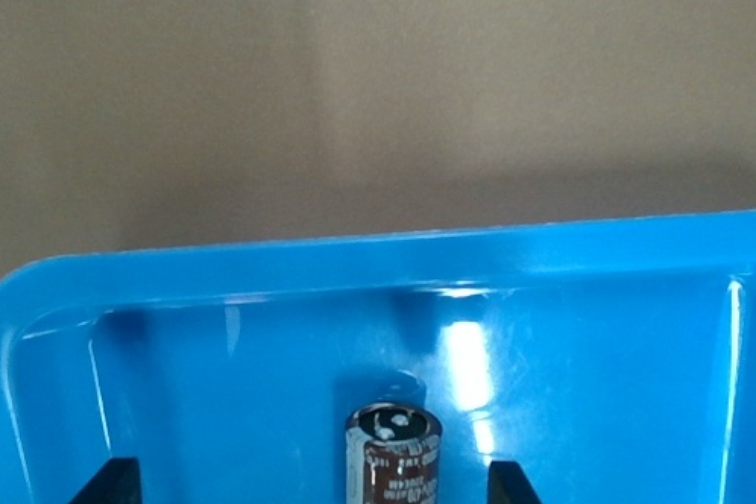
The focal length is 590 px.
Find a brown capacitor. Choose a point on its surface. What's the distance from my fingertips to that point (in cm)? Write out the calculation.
Where the fingertips would meet: at (314, 494), depth: about 16.4 cm
Brown capacitor: at (392, 491), depth: about 17.2 cm
Forward = object depth - fingertip depth = 17.2 - 16.4 = 0.8 cm
Right of the fingertips: about 2.3 cm
Down from the fingertips: about 0.2 cm
Total distance = sqrt(forward^2 + right^2 + down^2) = sqrt(0.8^2 + 2.3^2 + 0.2^2) = 2.4 cm
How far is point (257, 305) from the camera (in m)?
0.189
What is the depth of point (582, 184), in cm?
18.4
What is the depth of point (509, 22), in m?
0.172
